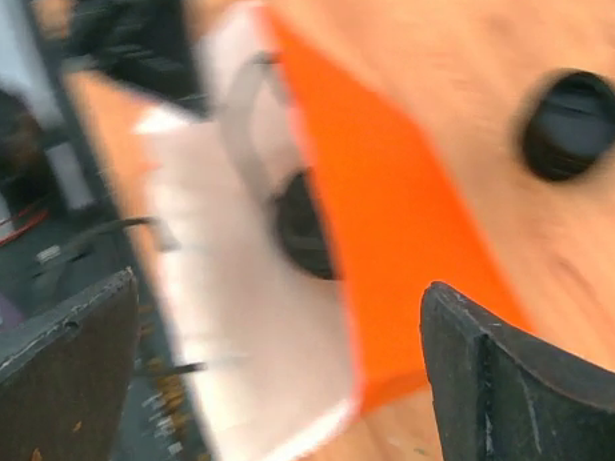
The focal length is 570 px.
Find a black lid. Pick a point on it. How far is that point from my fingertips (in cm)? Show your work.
Where the fingertips would meet: at (278, 286), depth ≈ 14.9 cm
Black lid: at (575, 120), depth ≈ 53.2 cm
Forward = object depth − fingertip depth = 53.2 − 14.9 = 38.3 cm
Right of the fingertips ≈ 26.2 cm
Down from the fingertips ≈ -10.8 cm
Distance = √(forward² + right² + down²) = √(38.3² + 26.2² + (-10.8)²) = 47.6 cm
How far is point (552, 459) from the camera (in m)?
0.07
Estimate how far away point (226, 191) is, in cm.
43.6
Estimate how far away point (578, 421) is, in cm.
6.2
